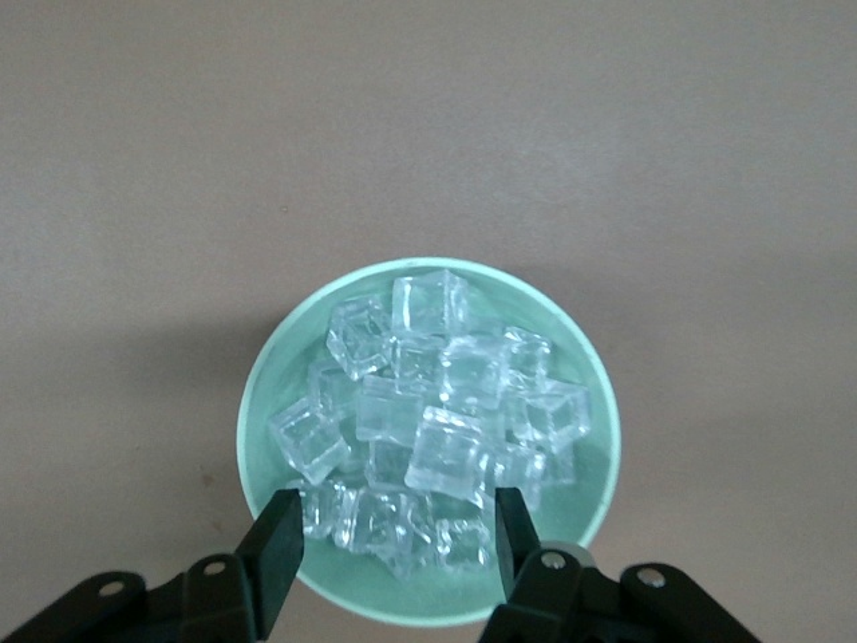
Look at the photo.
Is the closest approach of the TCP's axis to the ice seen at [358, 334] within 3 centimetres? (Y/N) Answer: N
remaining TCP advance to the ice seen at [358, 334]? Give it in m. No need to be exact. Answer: about 0.03 metres
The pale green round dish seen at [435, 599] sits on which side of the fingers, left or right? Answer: right
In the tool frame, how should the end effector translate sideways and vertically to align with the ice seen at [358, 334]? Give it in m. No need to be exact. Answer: 0.02 metres to the left, 0.05 metres up
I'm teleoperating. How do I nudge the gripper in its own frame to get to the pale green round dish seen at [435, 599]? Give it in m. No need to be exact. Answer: 0.01 metres to the right, 0.05 metres down, 0.02 metres forward
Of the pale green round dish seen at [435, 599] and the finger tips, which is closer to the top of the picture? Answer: the finger tips
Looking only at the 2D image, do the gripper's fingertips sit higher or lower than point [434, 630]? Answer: higher
